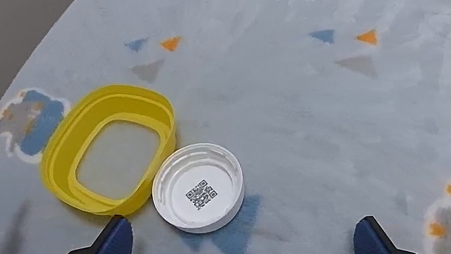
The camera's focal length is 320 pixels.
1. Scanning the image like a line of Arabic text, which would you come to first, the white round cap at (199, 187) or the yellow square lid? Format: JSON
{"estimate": "the white round cap"}
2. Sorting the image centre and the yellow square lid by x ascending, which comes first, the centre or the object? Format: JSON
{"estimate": "the object"}
